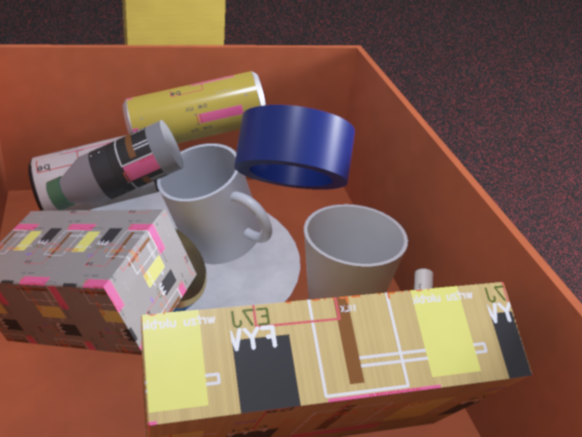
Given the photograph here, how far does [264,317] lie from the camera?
381 mm

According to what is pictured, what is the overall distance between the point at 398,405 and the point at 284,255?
27.5cm

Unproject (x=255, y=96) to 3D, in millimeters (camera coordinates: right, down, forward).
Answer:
(-35, -117, 640)

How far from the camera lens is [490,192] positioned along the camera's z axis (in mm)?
2164

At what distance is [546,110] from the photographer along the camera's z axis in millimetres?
2751

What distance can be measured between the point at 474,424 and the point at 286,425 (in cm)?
19.3

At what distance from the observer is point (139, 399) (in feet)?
1.724

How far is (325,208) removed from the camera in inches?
24.14

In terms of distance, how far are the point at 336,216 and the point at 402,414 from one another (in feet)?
0.710

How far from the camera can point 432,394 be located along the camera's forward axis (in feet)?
1.313

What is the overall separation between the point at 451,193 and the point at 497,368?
0.622 ft

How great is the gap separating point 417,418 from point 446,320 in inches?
4.75

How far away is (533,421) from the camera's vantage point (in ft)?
1.491

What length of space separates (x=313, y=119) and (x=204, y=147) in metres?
0.143

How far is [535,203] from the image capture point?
6.999ft

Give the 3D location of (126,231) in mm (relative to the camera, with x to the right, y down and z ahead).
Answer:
(-111, 9, 451)

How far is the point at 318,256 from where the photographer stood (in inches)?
22.11

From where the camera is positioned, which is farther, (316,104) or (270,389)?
(316,104)

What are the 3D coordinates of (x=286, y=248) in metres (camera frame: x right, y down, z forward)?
(-0.004, 0.030, 0.679)
